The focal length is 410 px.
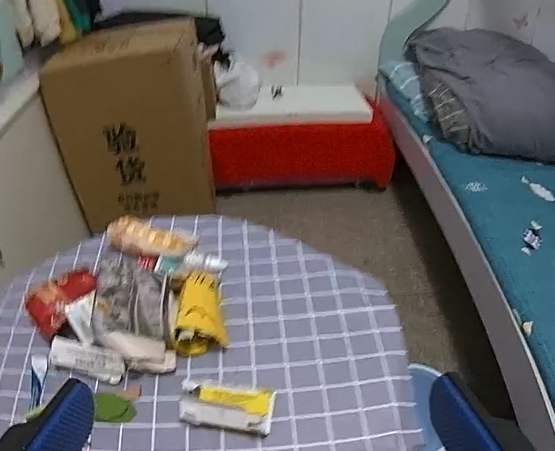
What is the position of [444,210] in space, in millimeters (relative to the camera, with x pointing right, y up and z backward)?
(543, 55, -1250)

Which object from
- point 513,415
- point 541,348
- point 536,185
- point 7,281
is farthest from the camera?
point 536,185

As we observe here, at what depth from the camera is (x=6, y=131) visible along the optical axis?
0.866 m

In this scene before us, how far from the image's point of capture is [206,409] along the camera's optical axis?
37.6 cm

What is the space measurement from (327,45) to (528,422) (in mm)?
1639

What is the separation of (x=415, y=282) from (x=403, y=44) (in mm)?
1069

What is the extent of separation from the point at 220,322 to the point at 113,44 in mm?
992

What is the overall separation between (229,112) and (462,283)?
1.137m

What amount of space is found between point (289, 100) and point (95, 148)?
0.860 m

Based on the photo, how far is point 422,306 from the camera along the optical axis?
137.0 centimetres

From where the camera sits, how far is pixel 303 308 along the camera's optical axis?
0.516 metres

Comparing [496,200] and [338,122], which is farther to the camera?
[338,122]

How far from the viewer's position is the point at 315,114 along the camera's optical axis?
1612mm

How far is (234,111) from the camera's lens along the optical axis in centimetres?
161.2

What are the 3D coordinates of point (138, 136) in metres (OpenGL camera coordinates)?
(-0.416, 0.276, -1.161)

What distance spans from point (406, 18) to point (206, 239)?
61.05 inches

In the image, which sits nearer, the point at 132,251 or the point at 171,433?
the point at 171,433

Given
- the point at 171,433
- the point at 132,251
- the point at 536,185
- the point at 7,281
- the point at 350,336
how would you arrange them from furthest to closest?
the point at 536,185, the point at 7,281, the point at 132,251, the point at 350,336, the point at 171,433

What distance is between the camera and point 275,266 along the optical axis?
1.870ft

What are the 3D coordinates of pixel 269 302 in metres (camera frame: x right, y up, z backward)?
(-0.010, -0.100, -0.525)

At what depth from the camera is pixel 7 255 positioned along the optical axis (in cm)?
86.9

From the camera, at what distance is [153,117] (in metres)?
1.130

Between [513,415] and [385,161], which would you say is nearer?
[513,415]
